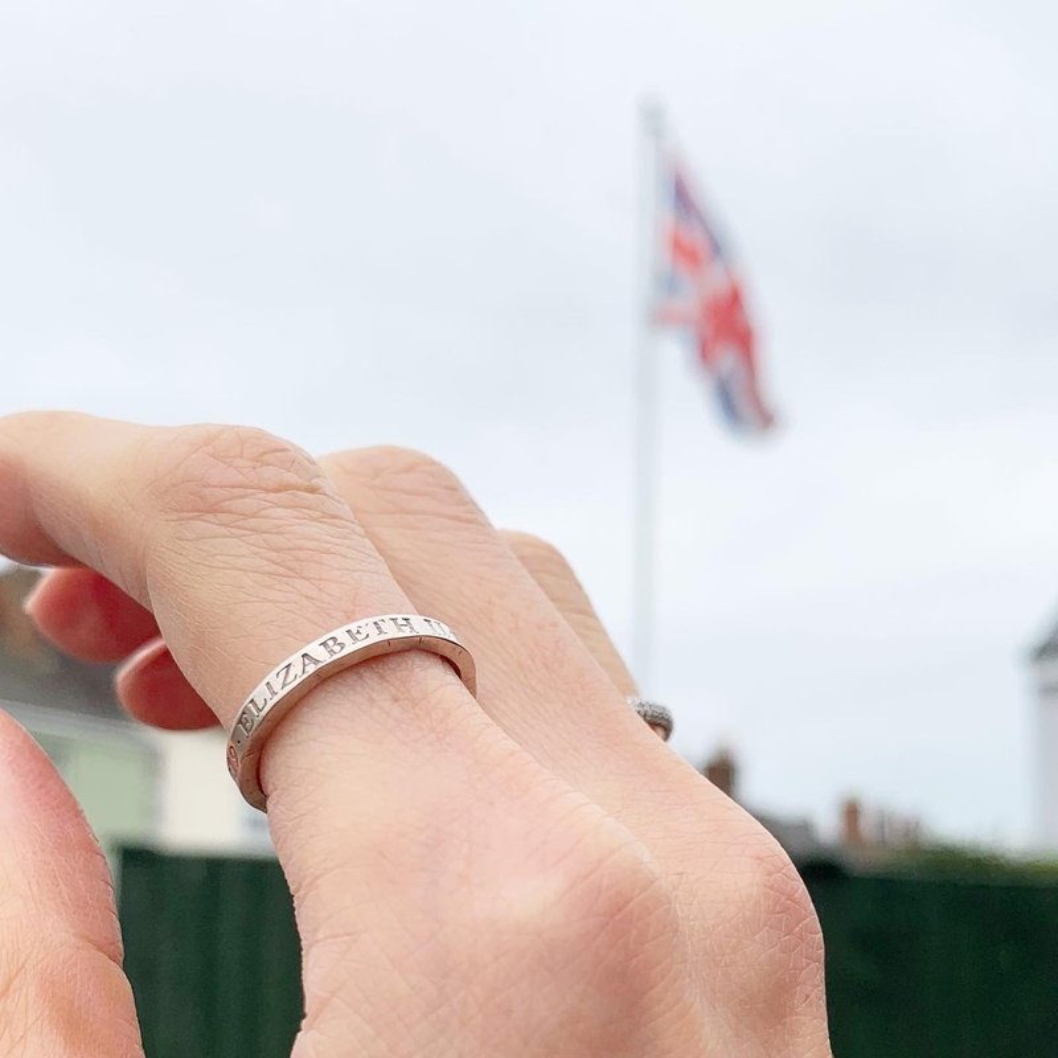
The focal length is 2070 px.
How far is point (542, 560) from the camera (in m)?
0.20
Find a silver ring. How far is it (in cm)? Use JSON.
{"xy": [320, 669], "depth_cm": 15.1}
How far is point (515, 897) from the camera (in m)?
0.14
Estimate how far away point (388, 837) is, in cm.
14.4
